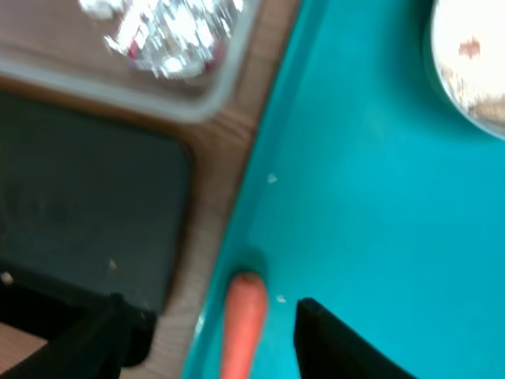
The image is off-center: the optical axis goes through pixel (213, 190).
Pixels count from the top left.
Describe the foil wrapper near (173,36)'s position with the gripper's fingertips as the reference point: three values x, y, z in centimeters, camera axes x right, y down, z forward. (-2.7, -14.3, 14.7)
What is the vector from the point where the gripper's fingertips close together to the carrot? Camera axes: x right, y down, z forward. Unit: centimeters. (2.6, 3.9, 14.6)
